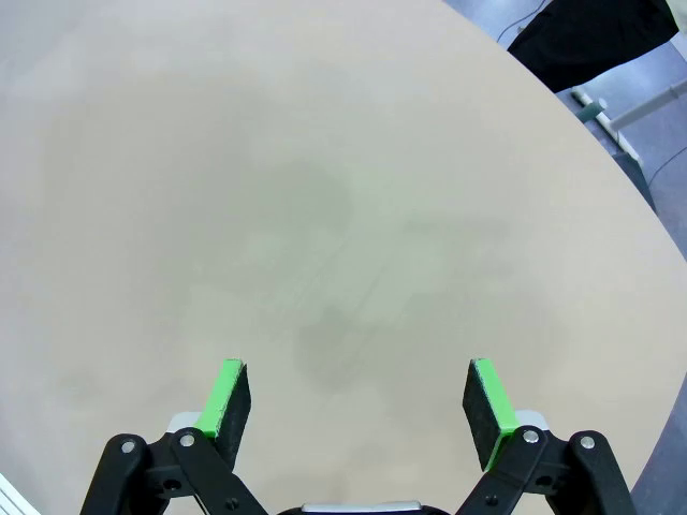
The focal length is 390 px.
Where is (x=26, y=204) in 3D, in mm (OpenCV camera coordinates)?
(-251, -47, 229)

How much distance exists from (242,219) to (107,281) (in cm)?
10.7

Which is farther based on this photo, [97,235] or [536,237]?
[536,237]

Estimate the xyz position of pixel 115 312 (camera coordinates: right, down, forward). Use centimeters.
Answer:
(-15.9, 3.4, 23.4)

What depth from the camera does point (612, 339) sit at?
0.990 feet

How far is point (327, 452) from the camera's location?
247 mm

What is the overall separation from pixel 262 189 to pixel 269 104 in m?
0.069

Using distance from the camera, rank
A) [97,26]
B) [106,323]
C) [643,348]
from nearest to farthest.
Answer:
1. [106,323]
2. [97,26]
3. [643,348]

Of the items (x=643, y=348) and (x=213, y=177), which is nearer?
(x=213, y=177)

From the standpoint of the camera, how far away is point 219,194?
257mm

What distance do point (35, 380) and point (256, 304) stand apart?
0.187 metres

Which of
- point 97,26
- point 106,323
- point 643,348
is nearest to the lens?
point 106,323

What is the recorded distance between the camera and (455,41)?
0.313 meters

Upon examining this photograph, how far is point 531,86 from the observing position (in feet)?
1.062

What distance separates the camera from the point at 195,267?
0.248 m

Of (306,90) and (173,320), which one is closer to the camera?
(173,320)

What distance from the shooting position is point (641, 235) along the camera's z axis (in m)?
0.327

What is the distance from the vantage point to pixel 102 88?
0.250m

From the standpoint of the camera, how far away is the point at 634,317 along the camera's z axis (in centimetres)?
31.1

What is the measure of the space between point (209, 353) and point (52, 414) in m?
0.142

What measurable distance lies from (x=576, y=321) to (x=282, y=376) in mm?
251

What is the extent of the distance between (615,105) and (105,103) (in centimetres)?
203.2

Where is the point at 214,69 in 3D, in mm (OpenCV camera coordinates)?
(-103, -154, 268)
